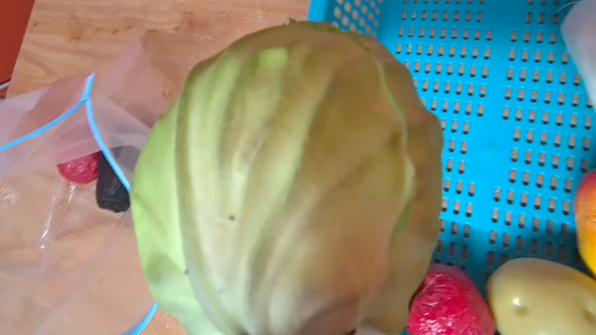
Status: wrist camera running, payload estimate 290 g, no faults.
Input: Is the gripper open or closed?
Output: It isn't possible to tell, because the gripper's jaws can't be clearly seen.
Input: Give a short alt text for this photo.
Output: Cabbage beside a blue basket and clear bag
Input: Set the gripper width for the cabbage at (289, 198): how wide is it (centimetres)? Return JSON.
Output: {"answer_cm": 7.7}
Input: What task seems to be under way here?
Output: Probably moving or sorting produce
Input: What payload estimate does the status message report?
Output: The reported payload estimate is 290 g.
